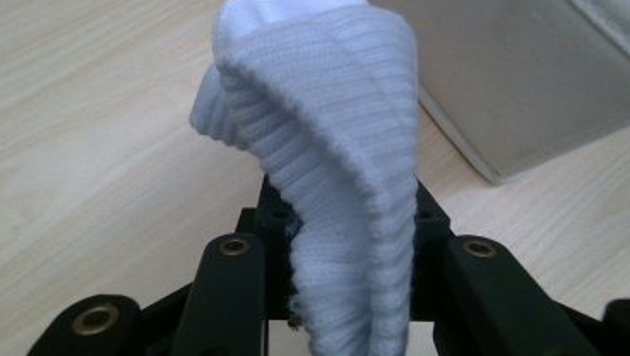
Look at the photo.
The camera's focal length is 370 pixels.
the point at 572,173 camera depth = 0.20 meters
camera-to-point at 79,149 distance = 0.19 meters
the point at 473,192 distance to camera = 0.19 meters
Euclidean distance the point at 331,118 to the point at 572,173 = 0.19 meters
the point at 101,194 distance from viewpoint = 0.18 meters
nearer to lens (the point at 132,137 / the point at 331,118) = the point at 331,118
